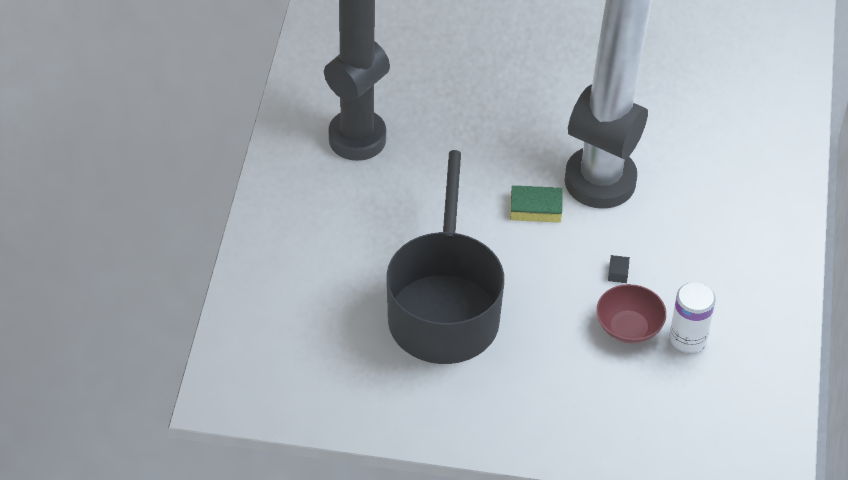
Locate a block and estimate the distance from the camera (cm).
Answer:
(618, 269), 367.2 cm

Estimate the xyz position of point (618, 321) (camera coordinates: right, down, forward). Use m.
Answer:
(0.336, 0.141, 3.623)

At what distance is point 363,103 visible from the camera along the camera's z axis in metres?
3.768

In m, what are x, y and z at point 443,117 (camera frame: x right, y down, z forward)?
(0.037, -0.230, 3.928)

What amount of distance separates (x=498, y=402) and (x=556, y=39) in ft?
2.861

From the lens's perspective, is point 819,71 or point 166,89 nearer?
point 819,71

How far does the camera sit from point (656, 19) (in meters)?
4.107

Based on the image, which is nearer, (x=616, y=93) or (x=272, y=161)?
(x=616, y=93)

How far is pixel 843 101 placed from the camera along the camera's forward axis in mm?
5139

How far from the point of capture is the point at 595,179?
148.49 inches

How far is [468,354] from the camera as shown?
3.556 metres

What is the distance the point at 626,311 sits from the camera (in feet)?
11.931

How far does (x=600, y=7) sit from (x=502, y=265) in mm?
689

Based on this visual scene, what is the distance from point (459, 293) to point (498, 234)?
0.512 feet

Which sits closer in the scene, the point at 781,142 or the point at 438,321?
the point at 438,321

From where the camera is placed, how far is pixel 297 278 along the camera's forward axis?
3675 mm

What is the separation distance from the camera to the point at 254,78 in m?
5.150

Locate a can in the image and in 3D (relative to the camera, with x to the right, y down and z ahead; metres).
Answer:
(692, 317), at (0.449, 0.130, 3.504)

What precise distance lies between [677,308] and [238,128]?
1798 millimetres
